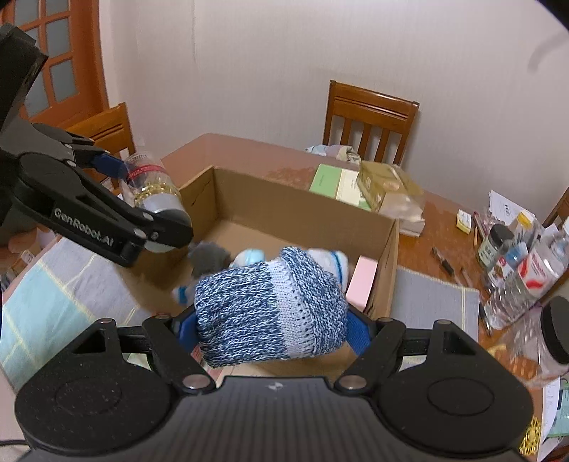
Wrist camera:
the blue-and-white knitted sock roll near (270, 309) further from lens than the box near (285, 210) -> No
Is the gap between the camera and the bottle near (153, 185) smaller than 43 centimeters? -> Yes
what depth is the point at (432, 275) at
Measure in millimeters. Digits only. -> 396
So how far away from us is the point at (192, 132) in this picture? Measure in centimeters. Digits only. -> 147.1
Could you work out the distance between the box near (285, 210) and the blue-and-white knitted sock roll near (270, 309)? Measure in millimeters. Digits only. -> 290
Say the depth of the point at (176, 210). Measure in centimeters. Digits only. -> 17.1
